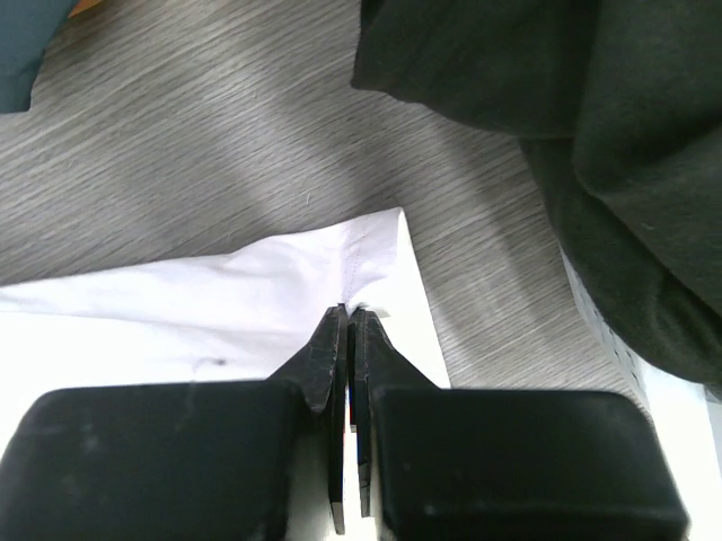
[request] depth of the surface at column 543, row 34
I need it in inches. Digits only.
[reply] 2.7
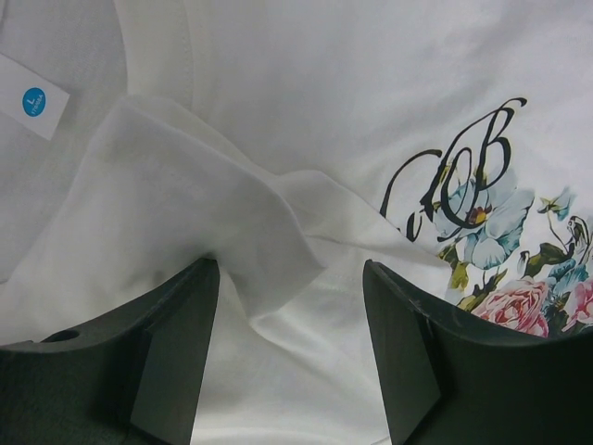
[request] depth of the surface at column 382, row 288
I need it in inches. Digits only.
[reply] 4.7
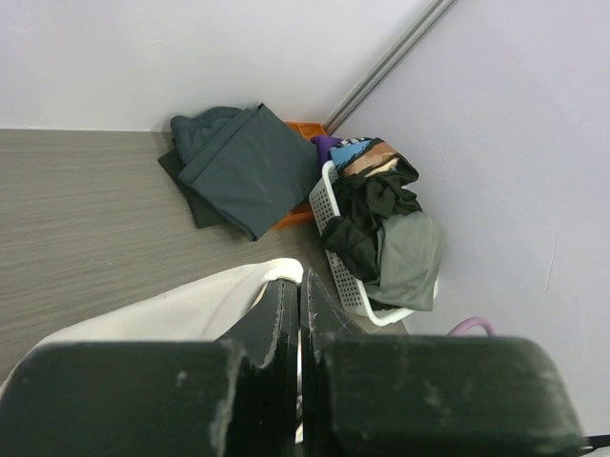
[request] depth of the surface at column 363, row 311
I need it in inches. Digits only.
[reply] 28.8
